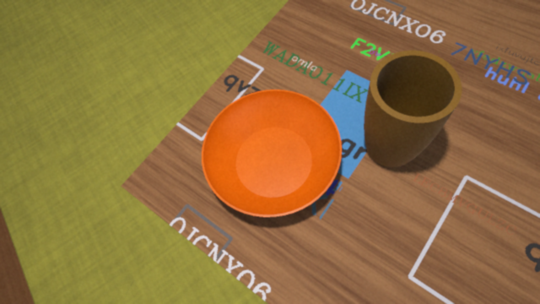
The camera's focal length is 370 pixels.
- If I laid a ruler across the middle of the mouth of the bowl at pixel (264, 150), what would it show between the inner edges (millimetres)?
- 112 mm.
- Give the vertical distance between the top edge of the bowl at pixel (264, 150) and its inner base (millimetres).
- 26 mm.
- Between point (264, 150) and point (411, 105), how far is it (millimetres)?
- 129 mm.
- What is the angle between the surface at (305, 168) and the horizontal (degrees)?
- 1 deg.
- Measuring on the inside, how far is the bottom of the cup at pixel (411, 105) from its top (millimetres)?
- 80 mm.
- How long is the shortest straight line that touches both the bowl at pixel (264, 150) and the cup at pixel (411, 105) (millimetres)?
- 20 mm.
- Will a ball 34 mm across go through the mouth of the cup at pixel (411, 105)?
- Yes.
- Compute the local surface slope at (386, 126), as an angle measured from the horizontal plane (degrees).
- 89 deg.
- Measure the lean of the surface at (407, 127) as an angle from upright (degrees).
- 0 deg.
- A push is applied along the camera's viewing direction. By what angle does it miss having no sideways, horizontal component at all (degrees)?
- 26 deg.
